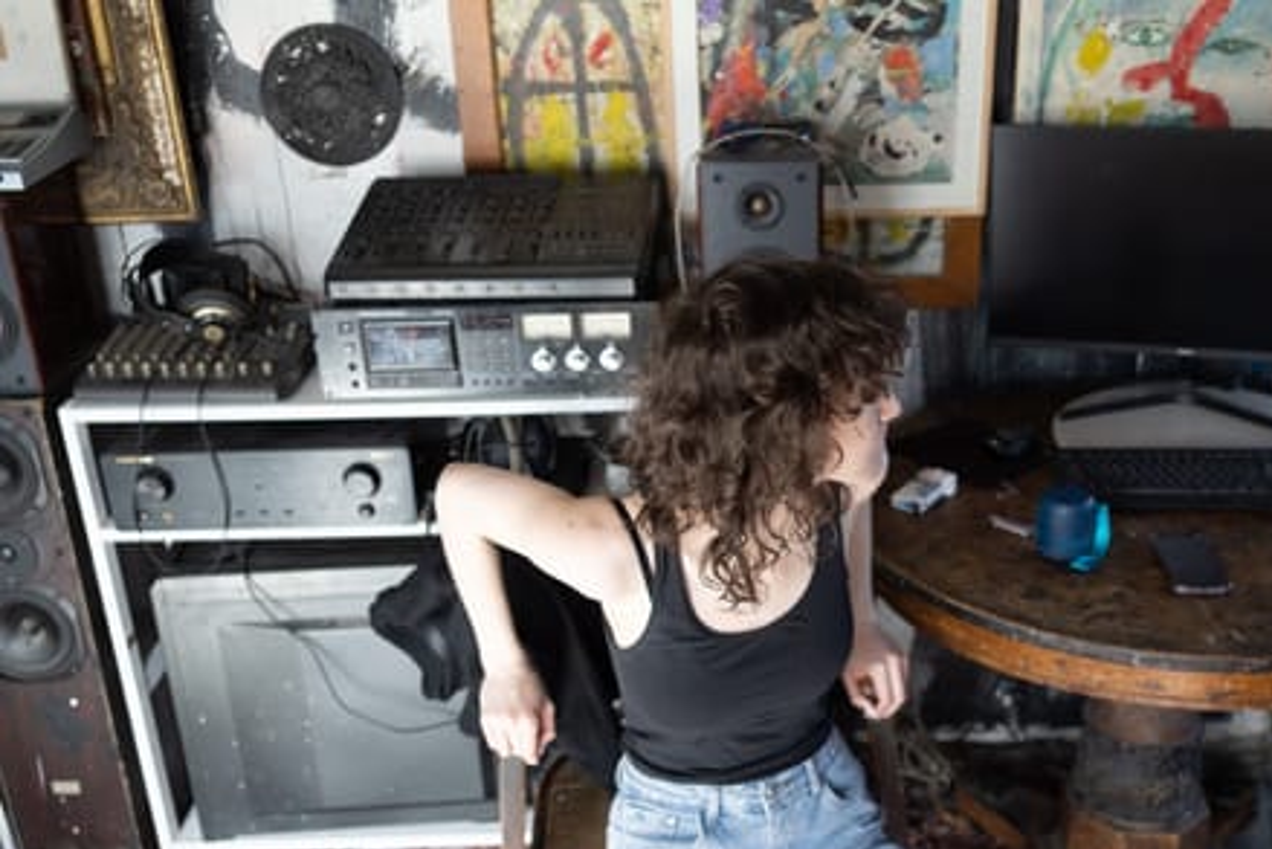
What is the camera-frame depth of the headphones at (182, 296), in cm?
229.1
